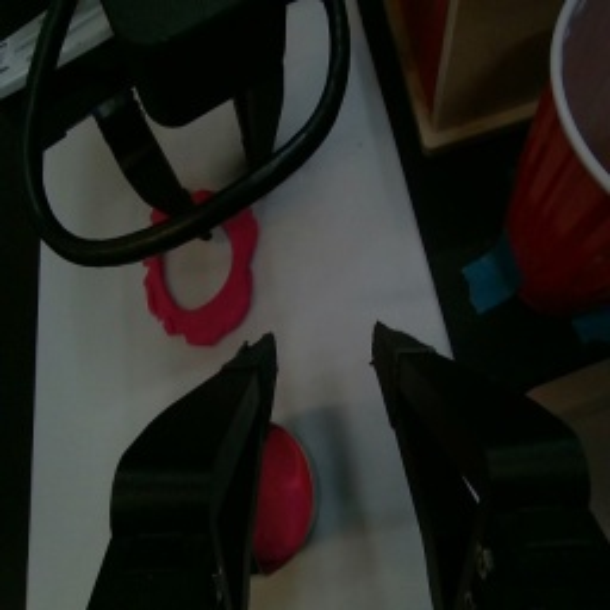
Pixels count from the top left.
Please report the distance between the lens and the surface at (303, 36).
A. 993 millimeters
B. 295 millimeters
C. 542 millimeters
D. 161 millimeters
B. 295 millimeters
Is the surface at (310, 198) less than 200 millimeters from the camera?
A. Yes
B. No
B. No
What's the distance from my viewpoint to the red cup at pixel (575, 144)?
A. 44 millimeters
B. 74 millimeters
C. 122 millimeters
C. 122 millimeters
